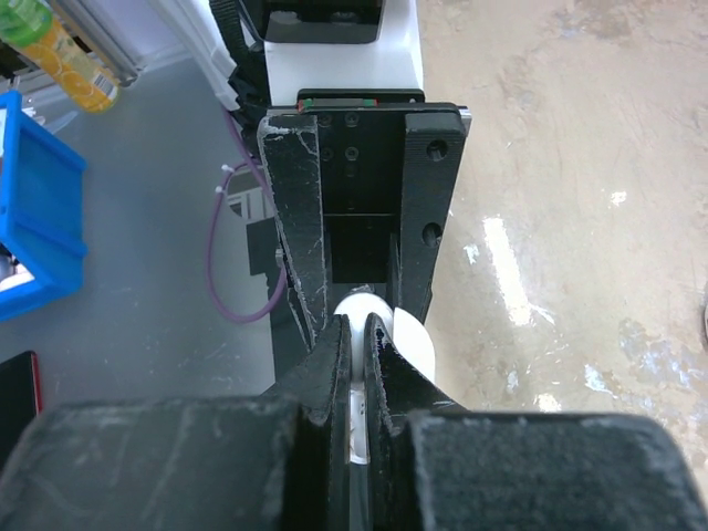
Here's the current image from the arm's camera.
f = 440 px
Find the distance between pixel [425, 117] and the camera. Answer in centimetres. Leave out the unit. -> 15.5
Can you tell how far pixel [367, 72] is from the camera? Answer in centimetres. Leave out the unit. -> 16.2
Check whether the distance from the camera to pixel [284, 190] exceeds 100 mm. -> yes
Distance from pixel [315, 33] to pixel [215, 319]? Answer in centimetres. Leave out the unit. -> 37.9
